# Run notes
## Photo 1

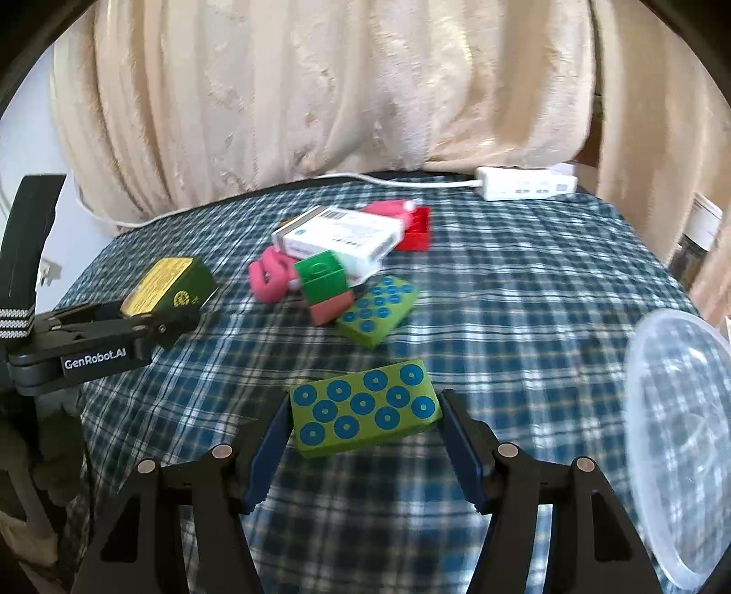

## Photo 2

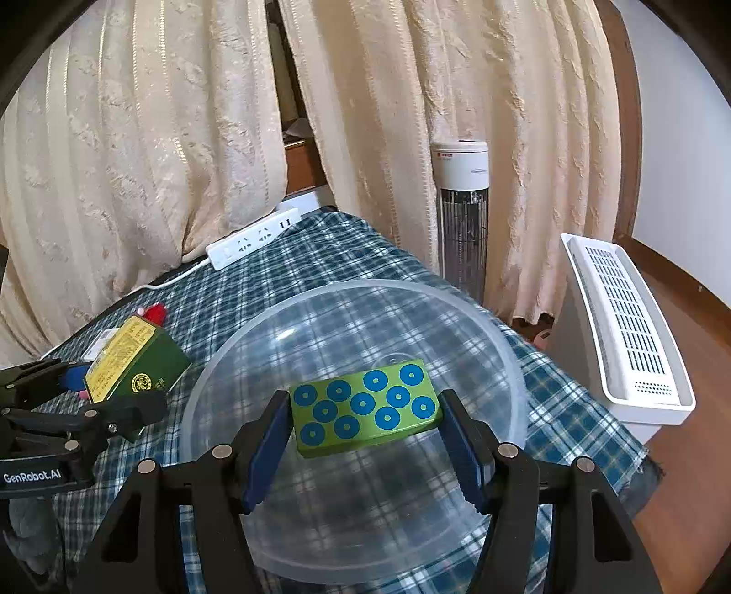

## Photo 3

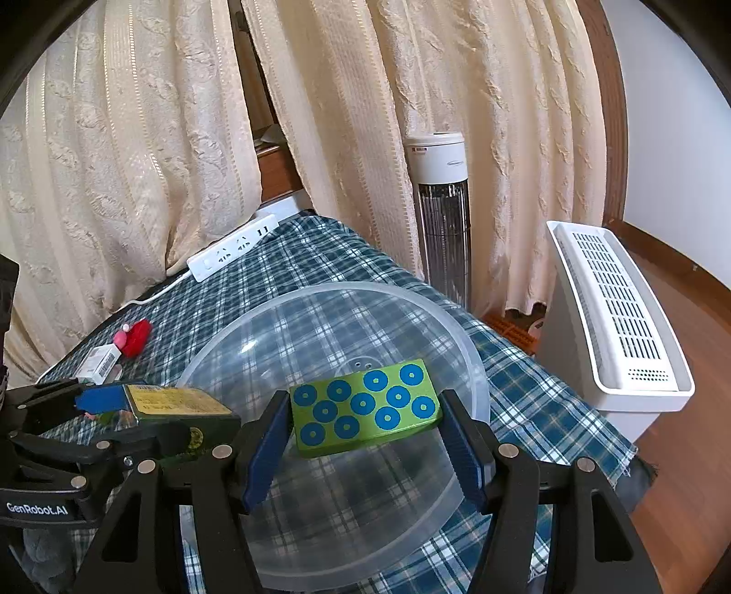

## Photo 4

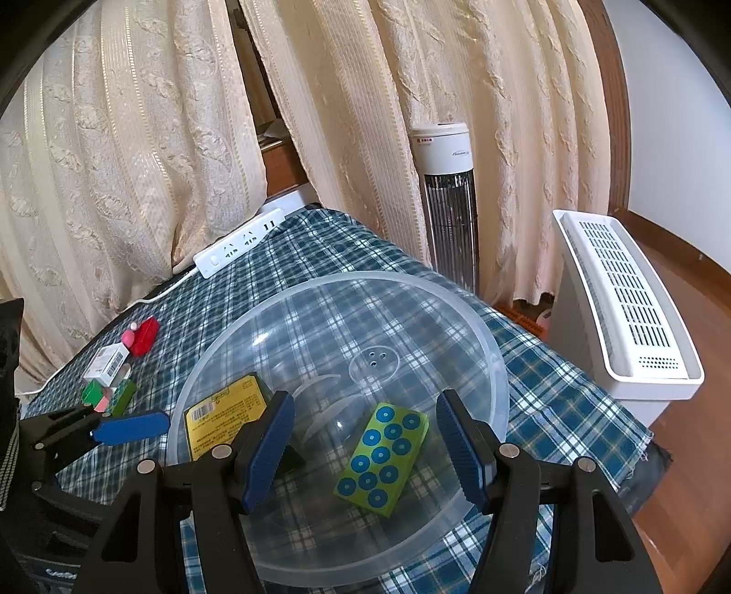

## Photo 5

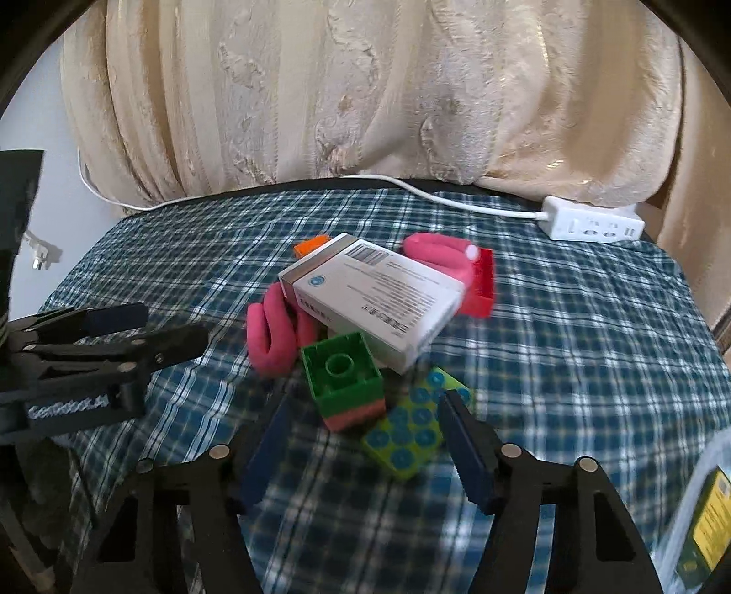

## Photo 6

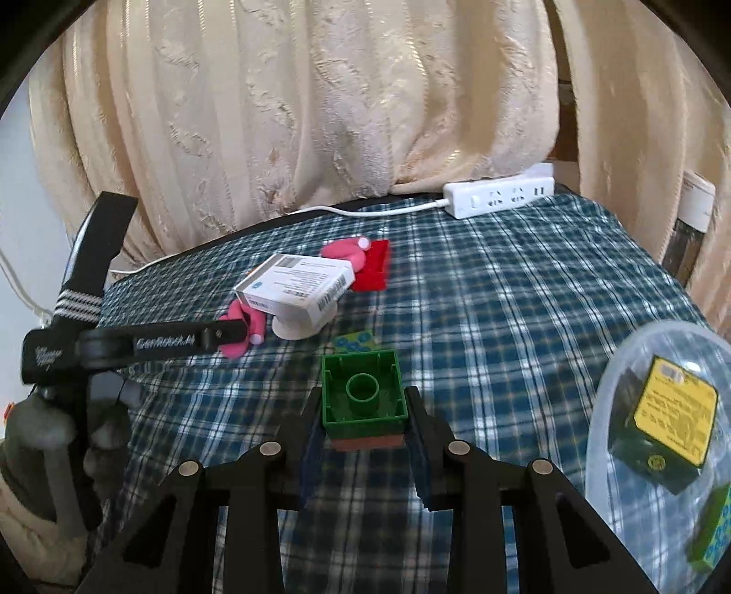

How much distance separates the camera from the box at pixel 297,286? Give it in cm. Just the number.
22
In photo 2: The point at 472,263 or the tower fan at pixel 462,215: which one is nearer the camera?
tower fan at pixel 462,215
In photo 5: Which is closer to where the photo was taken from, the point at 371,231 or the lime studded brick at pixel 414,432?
lime studded brick at pixel 414,432
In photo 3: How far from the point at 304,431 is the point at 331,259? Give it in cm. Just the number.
28
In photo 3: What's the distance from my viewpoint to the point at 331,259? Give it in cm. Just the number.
35
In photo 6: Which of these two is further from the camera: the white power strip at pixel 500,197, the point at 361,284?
white power strip at pixel 500,197
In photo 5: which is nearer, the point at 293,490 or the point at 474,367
point at 293,490
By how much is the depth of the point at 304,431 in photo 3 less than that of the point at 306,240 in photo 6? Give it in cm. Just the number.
29
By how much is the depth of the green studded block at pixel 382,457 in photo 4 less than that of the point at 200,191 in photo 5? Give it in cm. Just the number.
33
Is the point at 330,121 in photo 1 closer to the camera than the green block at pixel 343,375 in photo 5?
no
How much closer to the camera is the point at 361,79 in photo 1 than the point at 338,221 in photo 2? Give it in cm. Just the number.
20
